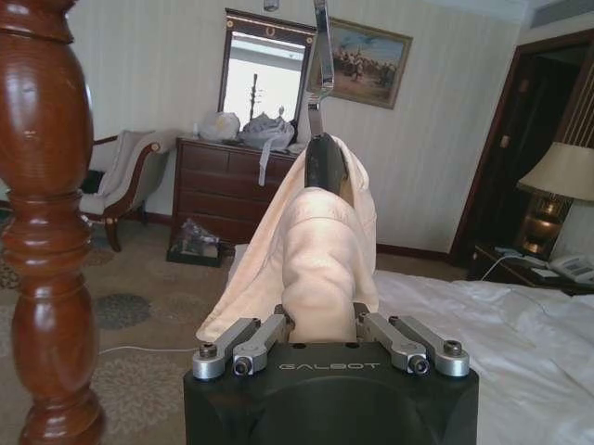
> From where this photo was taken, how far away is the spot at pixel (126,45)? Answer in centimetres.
298.8
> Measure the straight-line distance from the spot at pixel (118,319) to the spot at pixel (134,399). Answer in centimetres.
60.9
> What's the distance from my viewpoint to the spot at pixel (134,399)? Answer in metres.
1.502
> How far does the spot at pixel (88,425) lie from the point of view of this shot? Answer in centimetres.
43.5
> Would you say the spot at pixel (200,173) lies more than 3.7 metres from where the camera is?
No
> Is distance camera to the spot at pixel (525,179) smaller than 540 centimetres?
Yes
